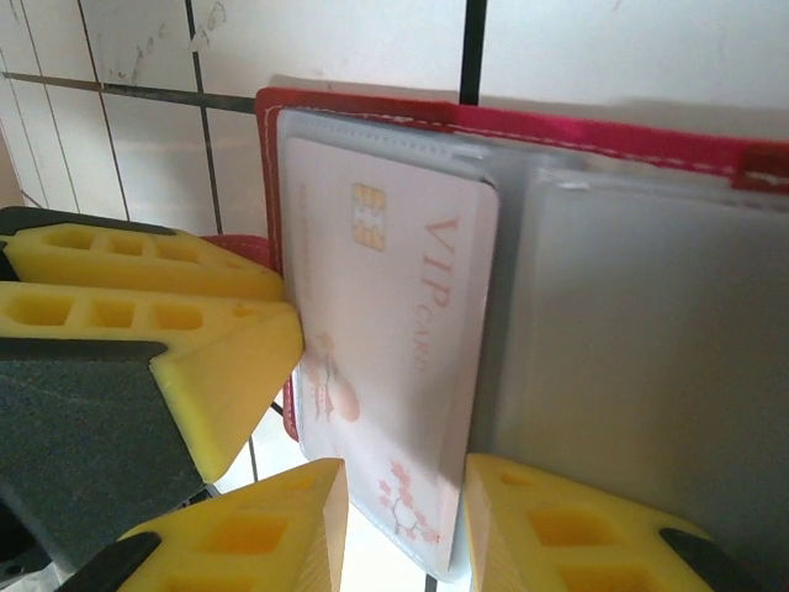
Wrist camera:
How far must the jaws travel forward to reach the level of the white credit card, in mm? Roughly is fine. Number only.
18

Along the hand's up/down axis, how far is the white credit card from the gripper's pointing line, in mm? Roughly is fine.
up 42

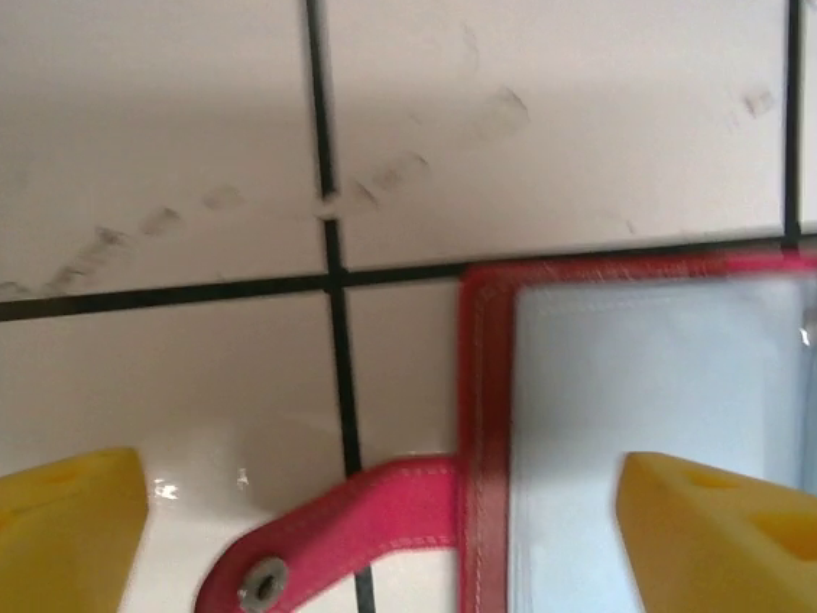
Along the hand's up/down axis, how far is the metal snap at 262,590 from the gripper's pointing line, in mm? Roughly is fine.
down 24

